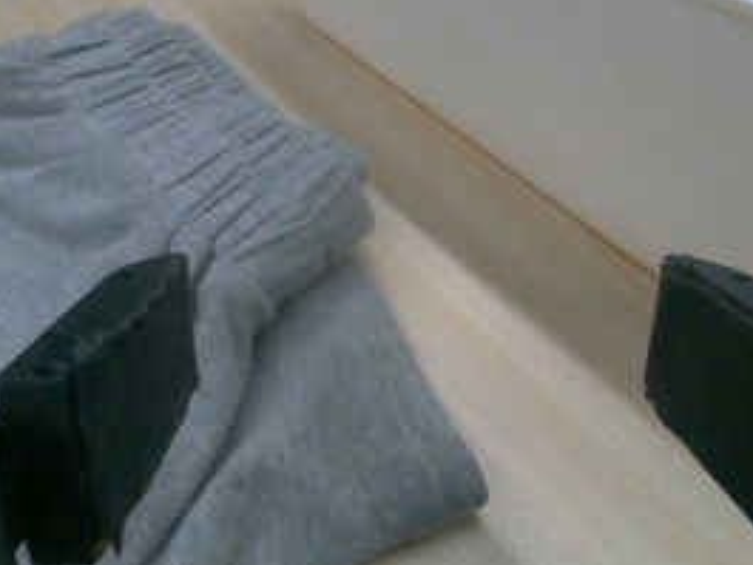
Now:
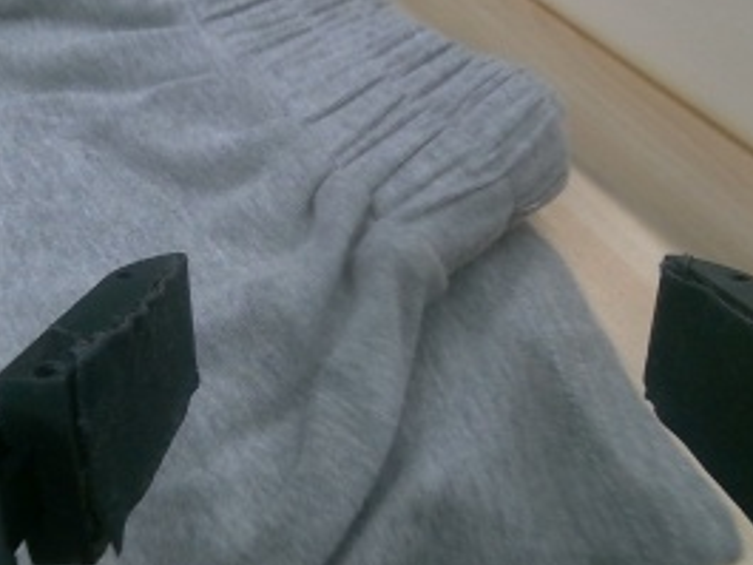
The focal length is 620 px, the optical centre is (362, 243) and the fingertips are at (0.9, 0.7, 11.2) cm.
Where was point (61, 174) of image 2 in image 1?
out of view
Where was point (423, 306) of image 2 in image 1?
[255, 327]
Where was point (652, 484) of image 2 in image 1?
[425, 449]
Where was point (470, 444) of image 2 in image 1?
[281, 427]
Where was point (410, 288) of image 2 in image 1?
[236, 312]
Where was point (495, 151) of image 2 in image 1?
[303, 205]
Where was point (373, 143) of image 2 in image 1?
[215, 203]
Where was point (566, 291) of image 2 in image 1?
[377, 310]
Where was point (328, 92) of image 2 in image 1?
[183, 164]
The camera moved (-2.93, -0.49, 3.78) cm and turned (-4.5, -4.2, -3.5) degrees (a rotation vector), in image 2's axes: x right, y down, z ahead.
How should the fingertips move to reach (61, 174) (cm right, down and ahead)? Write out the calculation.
Match in image 1: out of view, so can't triangulate
Depth by eye ≈ 15.2 cm
Right of the camera = (x - centre x) · depth / focal length = (61 - 362) · 15.2 / 620 = -7.4 cm
Down from the camera = (y - centre y) · depth / focal length = (174 - 243) · 15.2 / 620 = -1.7 cm
From the fingertips = (right, down, depth) - fingertips = (-7.4, -1.7, 15.2) - (0.9, 0.7, 11.2) = (-8.3, -2.4, 4.0) cm
Would closing now pinch that exact spot? no
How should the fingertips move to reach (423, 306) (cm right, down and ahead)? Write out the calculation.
Match in image 1: (255, 327)
Lens distortion: small
With the camera's turn undone = (255, 327) rotated by (4.5, 4.2, 3.5) degrees = (299, 272)
Shift in x = 299 - 423 = -124 px
Pixels from centre = 299 - 362 = -63 px
Depth = (focal length · move right - pixels from centre · move ahead) / shift = (620 · (-2.93) - (-63) · 3.78) / (-124) = (-1816.6 - (-238.14)) / (-124) = -1578.46 / (-124) = 12.7 cm
Right of the camera = (x - centre x) · depth / focal length = (423 - 362) · 12.7 / 620 = 1.2 cm
Down from the camera = (y - centre y) · depth / focal length = (306 - 243) · 12.7 / 620 = 1.3 cm
From the fingertips = (right, down, depth) - fingertips = (1.2, 1.3, 12.7) - (0.9, 0.7, 11.2) = (0.3, 0.6, 1.5) cm
Would closing now pinch that exact spot? maybe
